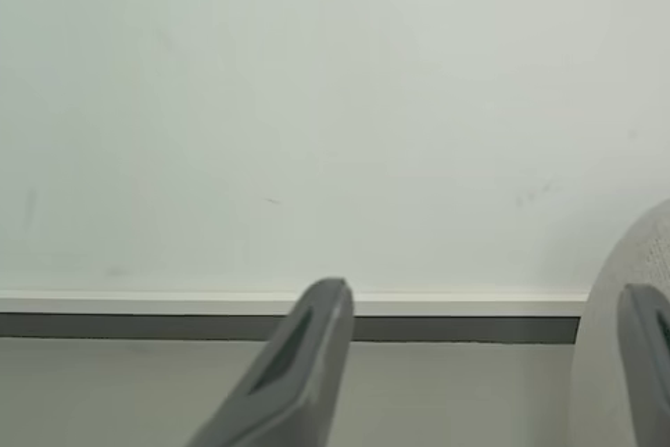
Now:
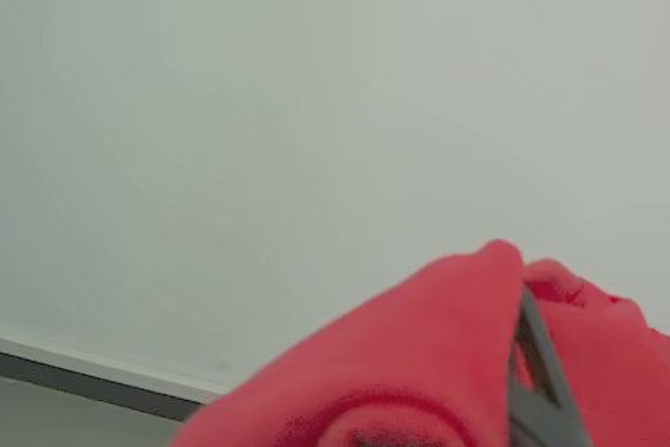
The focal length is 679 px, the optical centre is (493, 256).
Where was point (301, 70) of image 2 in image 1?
out of view
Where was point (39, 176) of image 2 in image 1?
out of view
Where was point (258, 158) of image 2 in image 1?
[90, 35]
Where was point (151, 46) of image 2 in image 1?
out of view
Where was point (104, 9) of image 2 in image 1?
out of view
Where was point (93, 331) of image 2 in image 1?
out of view
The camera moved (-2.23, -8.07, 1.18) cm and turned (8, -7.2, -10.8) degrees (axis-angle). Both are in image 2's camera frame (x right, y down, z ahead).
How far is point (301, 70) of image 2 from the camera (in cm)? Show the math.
Same point in image 1: out of view, so can't triangulate
Depth by eye ≈ 67.2 cm
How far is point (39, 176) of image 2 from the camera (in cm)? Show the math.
Same point in image 1: out of view, so can't triangulate
Depth by eye ≈ 79.1 cm
